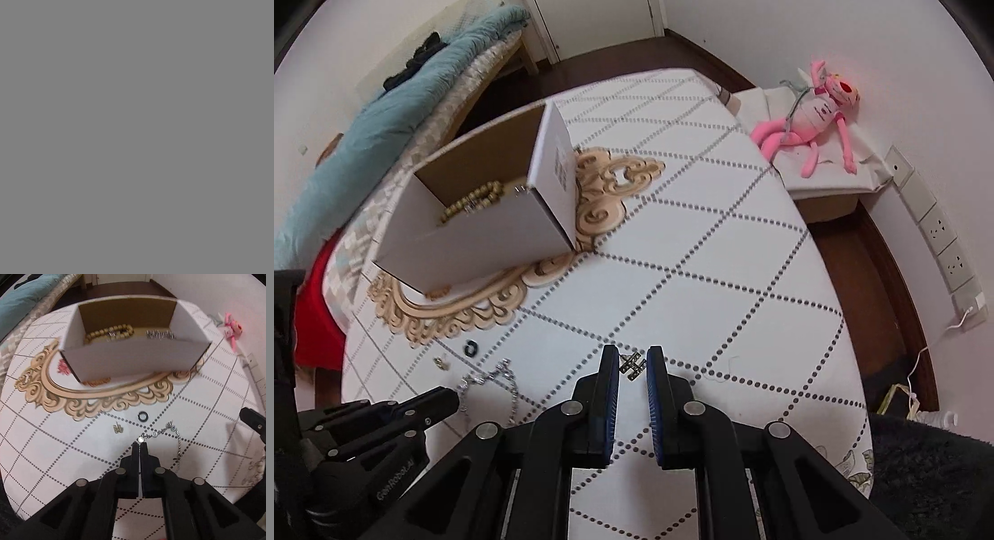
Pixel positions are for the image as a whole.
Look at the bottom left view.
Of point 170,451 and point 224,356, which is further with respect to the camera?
point 224,356

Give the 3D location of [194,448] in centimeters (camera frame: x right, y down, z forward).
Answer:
(8.3, 5.6, 15.1)

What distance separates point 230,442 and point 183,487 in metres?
0.16

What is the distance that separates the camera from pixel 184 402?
0.17 meters

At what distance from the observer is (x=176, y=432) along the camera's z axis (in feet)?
0.51

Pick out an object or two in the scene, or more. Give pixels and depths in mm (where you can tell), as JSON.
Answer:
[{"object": "small gold earring", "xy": [118, 428], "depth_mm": 155}, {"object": "silver chain", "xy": [179, 440]}, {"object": "white cardboard box", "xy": [135, 364], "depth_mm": 156}, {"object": "black ring", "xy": [143, 415]}]

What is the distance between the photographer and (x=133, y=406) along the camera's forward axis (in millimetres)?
165

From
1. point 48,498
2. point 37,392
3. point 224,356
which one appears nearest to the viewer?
point 48,498

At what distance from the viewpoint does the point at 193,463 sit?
0.473 feet

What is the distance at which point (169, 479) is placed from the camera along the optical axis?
6.5 centimetres

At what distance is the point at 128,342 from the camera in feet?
0.38

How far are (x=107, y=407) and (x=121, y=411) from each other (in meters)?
0.02

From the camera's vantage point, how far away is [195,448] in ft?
0.49

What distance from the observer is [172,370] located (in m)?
0.18

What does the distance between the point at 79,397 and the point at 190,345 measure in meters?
0.16

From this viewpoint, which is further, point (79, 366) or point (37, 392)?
point (37, 392)

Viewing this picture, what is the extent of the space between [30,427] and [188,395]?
0.825ft

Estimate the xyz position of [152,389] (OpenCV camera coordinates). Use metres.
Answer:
(0.028, -0.026, 0.174)
